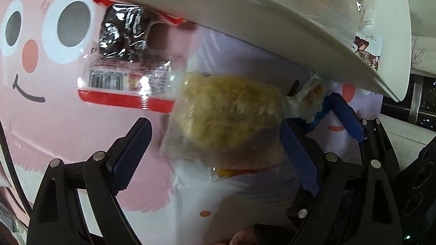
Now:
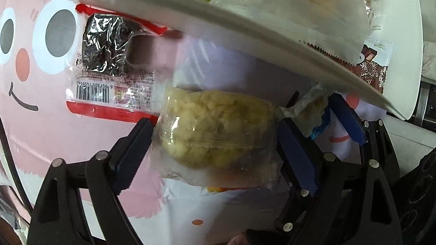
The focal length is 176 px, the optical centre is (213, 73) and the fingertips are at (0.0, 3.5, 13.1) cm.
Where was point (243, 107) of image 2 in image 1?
[254, 90]
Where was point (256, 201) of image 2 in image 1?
[263, 189]
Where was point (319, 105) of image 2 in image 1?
[318, 92]
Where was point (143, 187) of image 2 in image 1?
[151, 178]
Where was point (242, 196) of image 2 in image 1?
[250, 183]
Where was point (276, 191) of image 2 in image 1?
[282, 177]
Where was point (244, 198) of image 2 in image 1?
[252, 186]
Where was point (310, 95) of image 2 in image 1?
[310, 84]
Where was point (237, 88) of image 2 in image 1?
[245, 76]
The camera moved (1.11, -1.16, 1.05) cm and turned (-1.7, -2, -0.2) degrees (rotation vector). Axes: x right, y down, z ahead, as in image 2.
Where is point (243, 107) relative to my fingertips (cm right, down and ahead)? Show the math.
Match in image 1: (254, 90)
Lens distortion: small
Without the rotation = (254, 90) rotated by (1.7, 2, 0.2) degrees = (260, 85)
Shift in y = 85 - 107 = -22 px
Pixels from centre = 85 - 73 = 12 px
Depth = (focal length * move down - pixels from centre * move ahead) / shift = (176 * (-1.16) - 12 * 1.05) / (-22) = (-204.16 - 12.6) / (-22) = -216.76 / (-22) = 9.9 cm
Right of the camera = (x - centre x) * depth / focal length = (243 - 213) * 9.9 / 176 = 1.7 cm
Down from the camera = (y - centre y) * depth / focal length = (107 - 73) * 9.9 / 176 = 1.9 cm
Offset = (right, down, depth) - fingertips = (1.7, 1.9, 9.9) - (0.0, 3.5, 13.1) = (1.7, -1.6, -3.2) cm
Is that point where the fingertips would close? no
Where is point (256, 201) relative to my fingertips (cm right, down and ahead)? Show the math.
Match in image 1: (263, 189)
Lens distortion: too large to triangulate
Depth ~ 12.8 cm
Right of the camera ~ 4.0 cm
Down from the camera ~ 11.9 cm
Offset = (right, down, depth) - fingertips = (4.0, 11.9, 12.8) - (0.0, 3.5, 13.1) = (4.0, 8.4, -0.3) cm
Is that point where the fingertips would close? no
